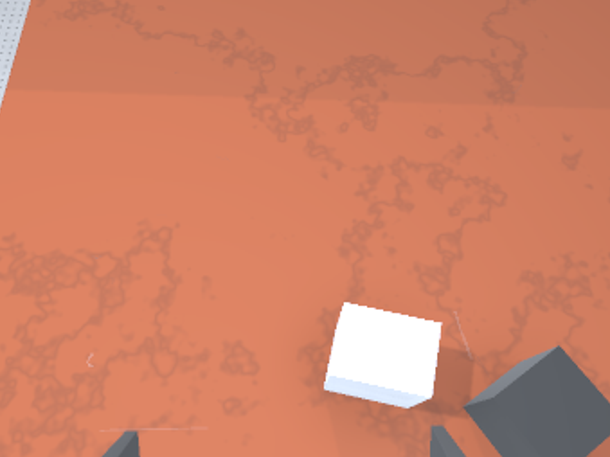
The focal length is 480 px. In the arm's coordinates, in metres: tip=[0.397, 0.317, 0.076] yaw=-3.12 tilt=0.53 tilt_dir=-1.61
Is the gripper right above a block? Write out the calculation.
Block: at (384, 357)
Spot straight below the gripper: (289, 450)
Error right in the picture ≈ 0.046 m
Error up in the picture ≈ 0.041 m
Picture right, in the arm's axes = (cos(yaw), sin(yaw)) = (cos(-3.12), sin(-3.12)) = (-1.000, -0.022)
Picture up, in the arm's axes = (-sin(yaw), cos(yaw)) = (0.022, -1.000)
Move = error right · picture right + error up · picture up = 0.046 · (-1.000, -0.022) + 0.041 · (0.022, -1.000) = (-0.045, -0.042) m
Goal = tip + move = (0.397, 0.317) + (-0.045, -0.042) = (0.352, 0.275) m
Length of the move = √((-0.045)² + (-0.042)²) = 0.062 m
Lined up (within 0.02 m)? 0.062 ≥ 0.02, so no
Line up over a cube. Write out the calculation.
Cube: at (544, 416)
Spot straight below the gripper: (289, 450)
Error right in the picture ≈ 0.122 m
Error up in the picture ≈ 0.013 m
Picture right, in the arm's axes = (cos(yaw), sin(yaw)) = (cos(-3.12), sin(-3.12)) = (-1.000, -0.022)
Picture up, in the arm's axes = (-sin(yaw), cos(yaw)) = (0.022, -1.000)
Move = error right · picture right + error up · picture up = 0.122 · (-1.000, -0.022) + 0.013 · (0.022, -1.000) = (-0.122, -0.016) m
Goal = tip + move = (0.397, 0.317) + (-0.122, -0.016) = (0.275, 0.301) m
Length of the move = √((-0.122)² + (-0.016)²) = 0.123 m
Lined up before moving (within 0.02 m)? 0.123 ≥ 0.02, so no
